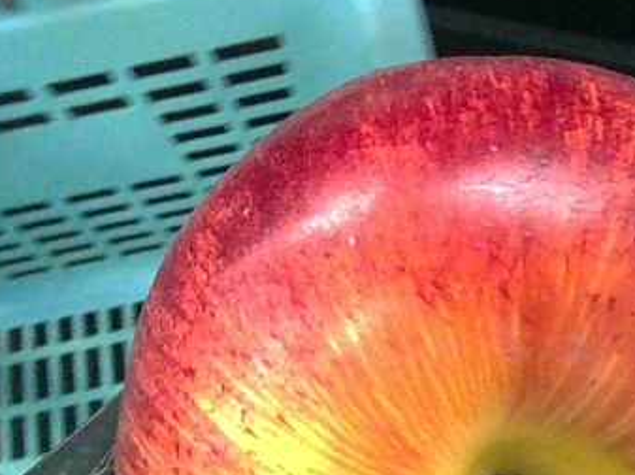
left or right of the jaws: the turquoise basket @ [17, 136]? left
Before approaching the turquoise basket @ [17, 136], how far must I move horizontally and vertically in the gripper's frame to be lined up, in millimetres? left 157 millimetres / down 45 millimetres
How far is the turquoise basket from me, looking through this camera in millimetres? 285 millimetres
